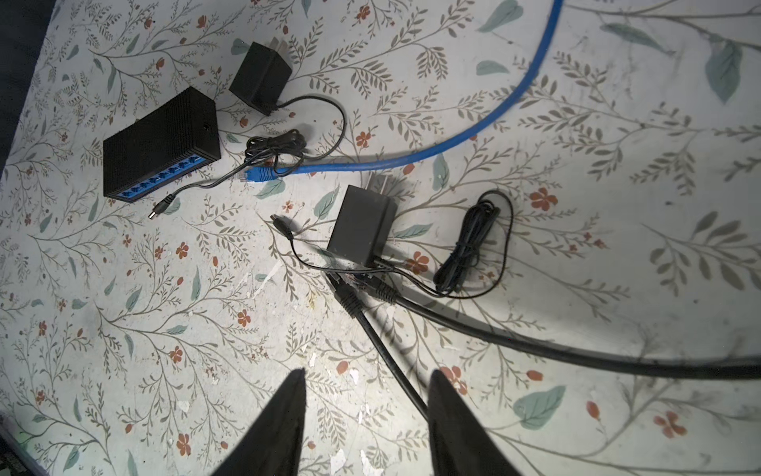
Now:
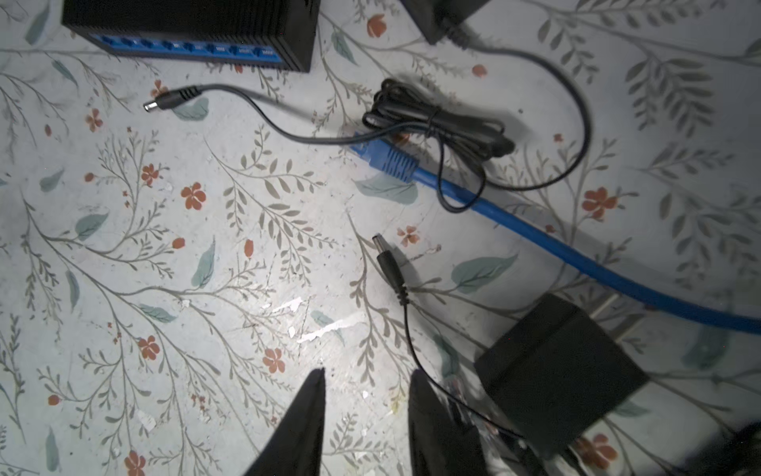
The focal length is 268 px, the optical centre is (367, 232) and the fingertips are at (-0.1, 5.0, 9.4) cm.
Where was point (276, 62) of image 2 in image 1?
[203, 161]
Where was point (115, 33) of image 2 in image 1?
[128, 187]
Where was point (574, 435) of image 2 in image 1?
[371, 246]
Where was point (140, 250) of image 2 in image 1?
[161, 297]
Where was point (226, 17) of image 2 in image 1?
[171, 152]
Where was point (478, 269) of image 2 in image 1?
[324, 202]
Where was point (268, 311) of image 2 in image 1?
[233, 290]
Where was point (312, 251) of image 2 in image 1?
[246, 243]
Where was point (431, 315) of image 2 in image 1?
[311, 240]
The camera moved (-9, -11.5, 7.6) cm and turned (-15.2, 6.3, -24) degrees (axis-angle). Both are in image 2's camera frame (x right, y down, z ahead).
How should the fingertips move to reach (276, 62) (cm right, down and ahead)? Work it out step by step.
In image 1: (203, 161)
Lens distortion: small
Without the rotation = (203, 161) rotated by (15.2, -6.3, 24) degrees = (201, -18)
Disparity in y = -18 − 62 = -80 px
Pixels from centre = -18 − 232 = -250 px
Depth = (focal length × move down − pixels from centre × move ahead) / disparity = (268 × (-11.5) − (-250) × 7.6) / (-80) = (-3082 − (-1900)) / (-80) = -1182 / (-80) = 14.8 cm
Right of the camera ≈ -5.0 cm
Down from the camera ≈ -8.8 cm
Offset = (right, down, depth) − fingertips = (-5.0, -8.8, 14.8) − (-0.1, 5.0, 9.4) = (-4.9, -13.8, 5.4) cm
Between the fingers? no
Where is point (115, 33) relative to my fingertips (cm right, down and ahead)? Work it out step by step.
In image 1: (128, 187)
Lens distortion: small, but non-square pixels can throw off triangulation
Depth ≈ 14.7 cm
Right of the camera ≈ -13.9 cm
Down from the camera ≈ -10.3 cm
Offset = (right, down, depth) − fingertips = (-13.9, -10.3, 14.7) − (-0.1, 5.0, 9.4) = (-13.8, -15.3, 5.3) cm
Between the fingers? no
